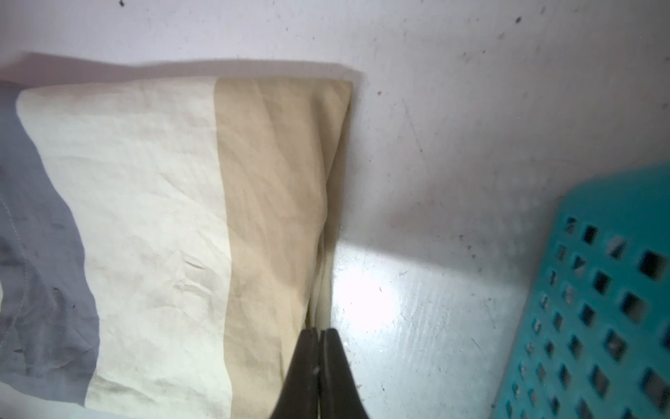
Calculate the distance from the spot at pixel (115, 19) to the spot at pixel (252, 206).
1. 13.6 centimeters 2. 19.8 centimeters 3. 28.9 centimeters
1
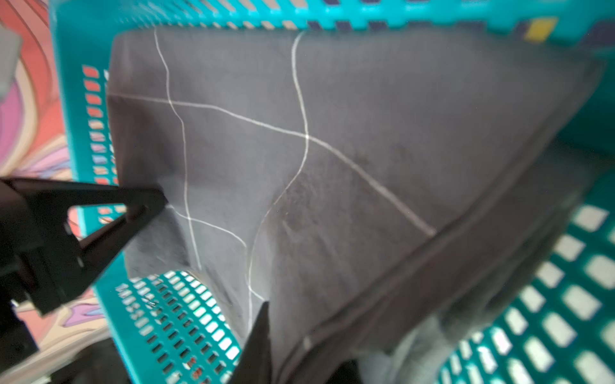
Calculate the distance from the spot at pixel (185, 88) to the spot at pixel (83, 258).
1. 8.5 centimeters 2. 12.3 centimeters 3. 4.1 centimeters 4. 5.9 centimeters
2
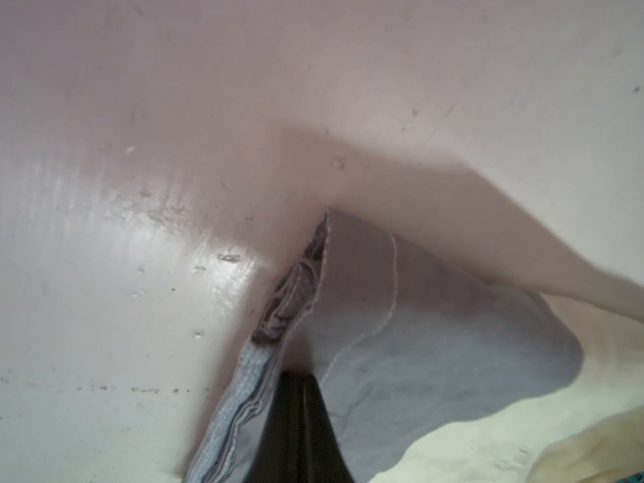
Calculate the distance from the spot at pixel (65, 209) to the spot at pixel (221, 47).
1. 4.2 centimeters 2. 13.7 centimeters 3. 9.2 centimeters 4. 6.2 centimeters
4
